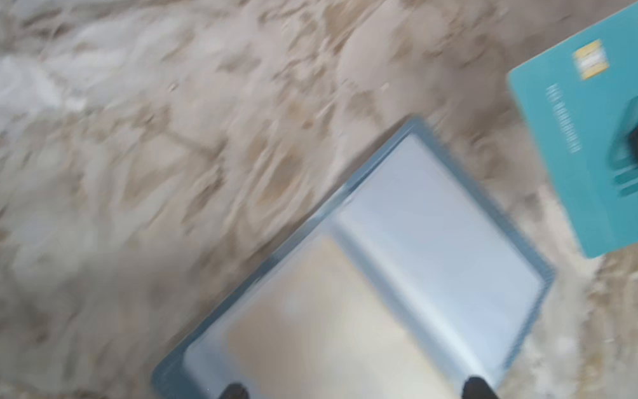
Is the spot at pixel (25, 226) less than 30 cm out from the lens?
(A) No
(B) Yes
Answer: B
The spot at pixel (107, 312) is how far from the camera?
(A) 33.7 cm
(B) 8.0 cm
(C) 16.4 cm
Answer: C
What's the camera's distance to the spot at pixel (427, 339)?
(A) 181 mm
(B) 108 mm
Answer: A
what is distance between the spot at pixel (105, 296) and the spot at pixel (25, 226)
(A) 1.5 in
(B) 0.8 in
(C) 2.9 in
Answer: A
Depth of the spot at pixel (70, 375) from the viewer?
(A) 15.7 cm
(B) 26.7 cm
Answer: A
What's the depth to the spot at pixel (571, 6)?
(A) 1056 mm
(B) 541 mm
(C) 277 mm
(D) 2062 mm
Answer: C
